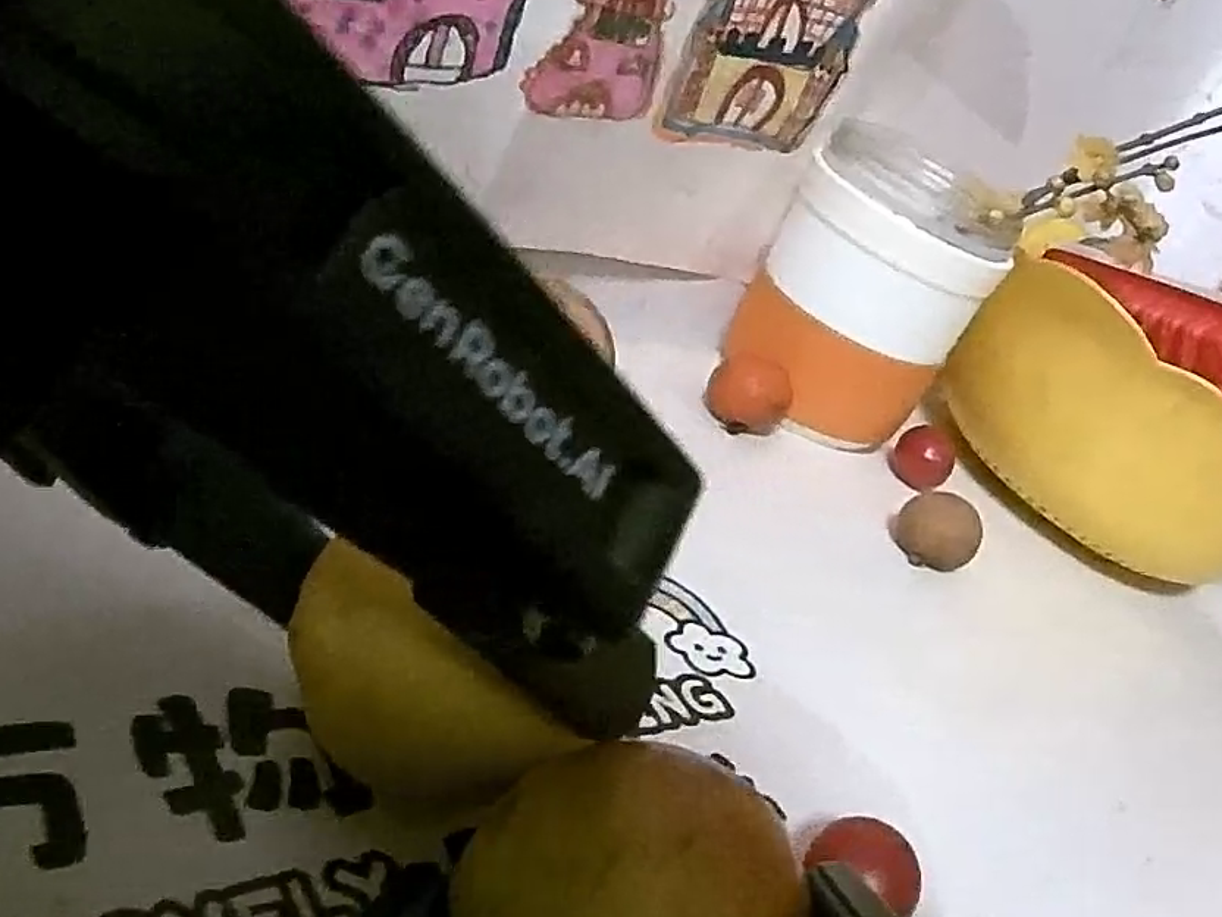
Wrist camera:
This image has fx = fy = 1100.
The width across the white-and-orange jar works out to 0.075 m.
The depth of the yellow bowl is 0.386 m.
